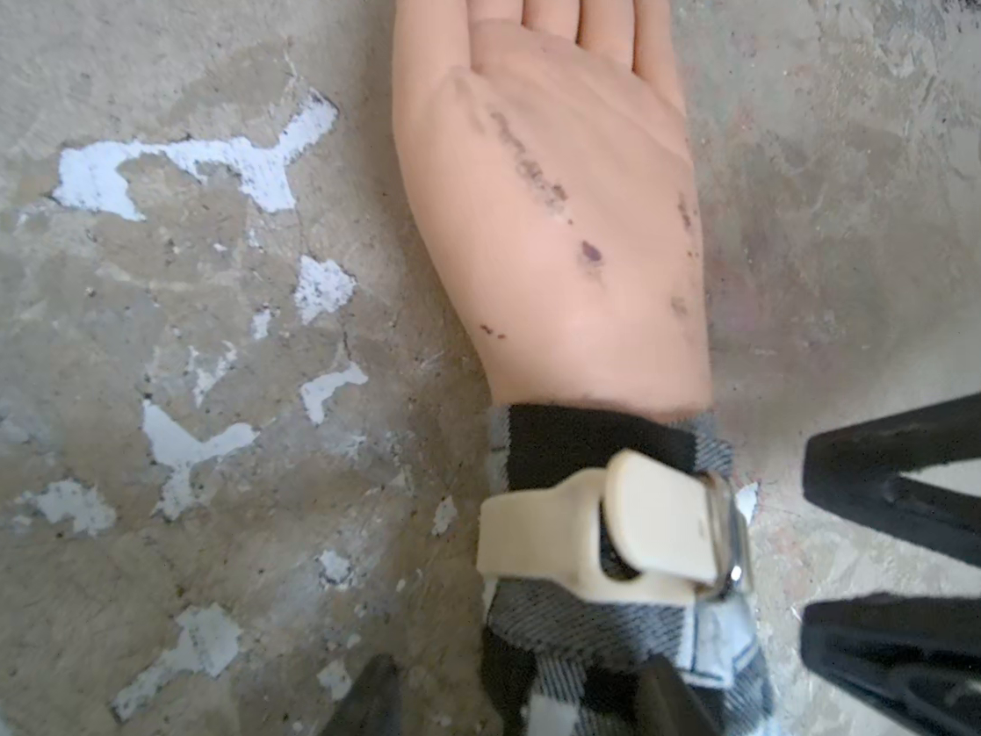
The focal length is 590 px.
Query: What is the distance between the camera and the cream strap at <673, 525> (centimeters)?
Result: 10.2 centimeters
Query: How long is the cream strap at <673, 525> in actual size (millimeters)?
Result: 50 millimeters
